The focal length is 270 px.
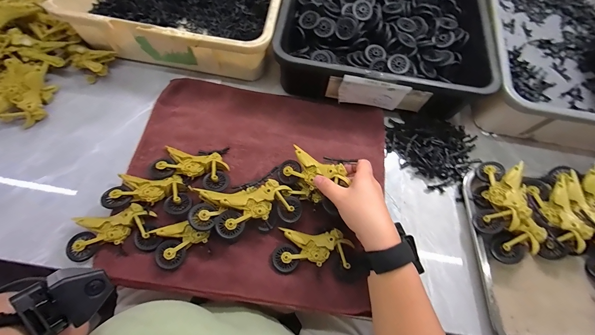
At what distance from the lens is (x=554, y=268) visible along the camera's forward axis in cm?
40.6

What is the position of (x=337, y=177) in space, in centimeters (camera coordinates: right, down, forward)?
(5.5, 1.4, 37.4)

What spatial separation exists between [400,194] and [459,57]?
0.29 metres

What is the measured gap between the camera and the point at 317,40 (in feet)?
1.66

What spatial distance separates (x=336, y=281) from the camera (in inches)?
14.43

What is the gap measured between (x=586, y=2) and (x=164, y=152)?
3.302 feet

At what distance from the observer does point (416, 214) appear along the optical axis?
16.95 inches

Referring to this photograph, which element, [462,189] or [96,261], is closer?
[96,261]

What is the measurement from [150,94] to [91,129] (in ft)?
0.36

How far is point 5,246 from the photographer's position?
1.205 feet

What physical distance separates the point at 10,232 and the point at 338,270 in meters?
0.46

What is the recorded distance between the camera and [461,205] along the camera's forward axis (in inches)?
17.15

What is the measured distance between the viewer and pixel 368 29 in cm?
50.3

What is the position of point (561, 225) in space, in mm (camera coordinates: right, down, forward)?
(379, 84, 388)

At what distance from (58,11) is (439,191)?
65.4 cm

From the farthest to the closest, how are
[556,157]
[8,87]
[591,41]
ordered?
[591,41] > [556,157] > [8,87]

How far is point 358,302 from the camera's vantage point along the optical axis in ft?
1.16

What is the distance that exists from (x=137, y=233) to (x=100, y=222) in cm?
5.1

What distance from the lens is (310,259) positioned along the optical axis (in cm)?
37.0

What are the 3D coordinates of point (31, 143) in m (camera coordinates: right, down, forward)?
(-0.419, -0.038, 0.426)

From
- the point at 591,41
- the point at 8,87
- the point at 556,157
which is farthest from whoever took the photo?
the point at 591,41

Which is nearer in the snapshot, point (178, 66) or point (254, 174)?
point (254, 174)

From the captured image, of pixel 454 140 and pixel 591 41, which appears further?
pixel 591 41
